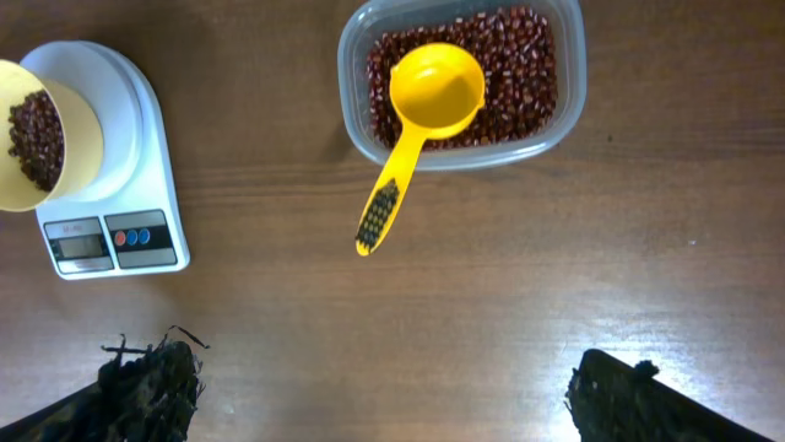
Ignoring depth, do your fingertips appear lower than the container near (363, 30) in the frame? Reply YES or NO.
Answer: YES
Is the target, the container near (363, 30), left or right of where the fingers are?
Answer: left
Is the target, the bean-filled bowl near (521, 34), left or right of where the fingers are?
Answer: right
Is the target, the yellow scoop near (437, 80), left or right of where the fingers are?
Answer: right
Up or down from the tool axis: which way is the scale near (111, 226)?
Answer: down
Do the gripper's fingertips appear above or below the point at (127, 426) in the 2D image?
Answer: above
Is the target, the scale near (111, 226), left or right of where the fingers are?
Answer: left
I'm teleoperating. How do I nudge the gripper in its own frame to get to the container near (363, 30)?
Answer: left: 19 mm / up: 77 mm / forward: 234 mm
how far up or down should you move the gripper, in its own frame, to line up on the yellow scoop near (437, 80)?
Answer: up: 44 mm
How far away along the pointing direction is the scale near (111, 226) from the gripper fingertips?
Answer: about 276 mm
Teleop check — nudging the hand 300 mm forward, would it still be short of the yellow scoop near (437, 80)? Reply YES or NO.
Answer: NO
